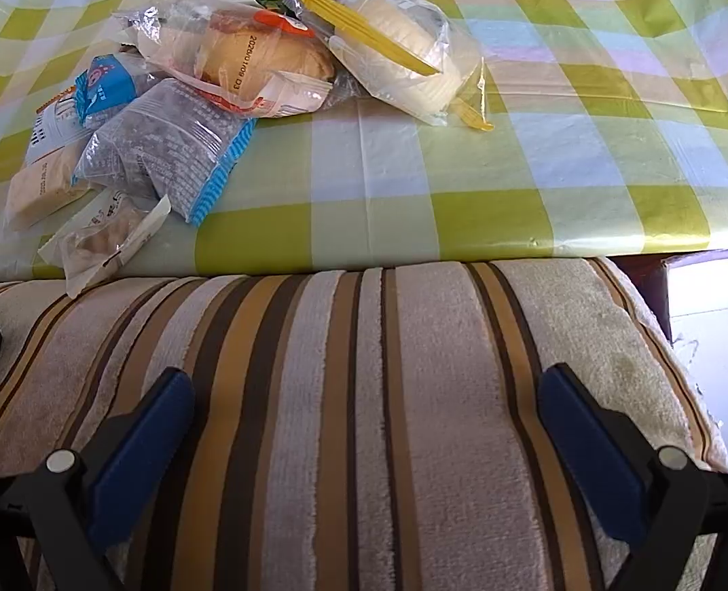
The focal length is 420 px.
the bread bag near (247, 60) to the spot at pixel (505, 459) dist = 191 millimeters
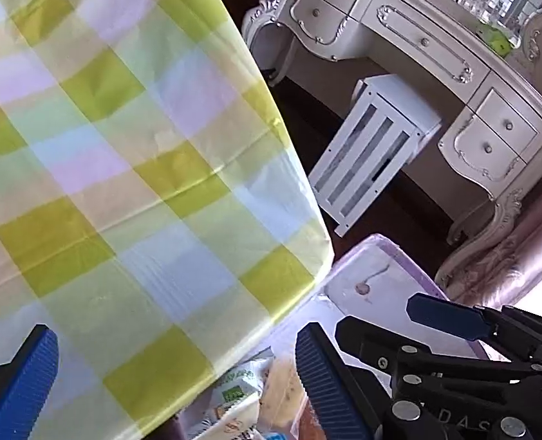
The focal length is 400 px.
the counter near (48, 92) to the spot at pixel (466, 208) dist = 1791 millimeters
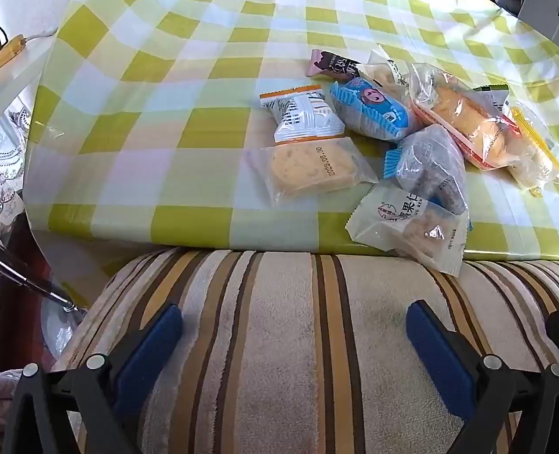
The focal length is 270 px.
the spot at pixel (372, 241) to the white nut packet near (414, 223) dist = 31 millimeters
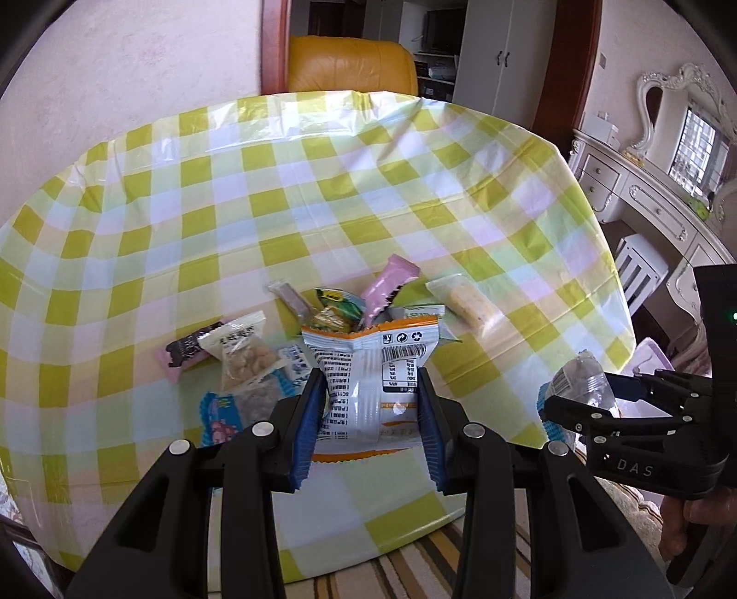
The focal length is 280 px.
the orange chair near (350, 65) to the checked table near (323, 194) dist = 1099 millimeters
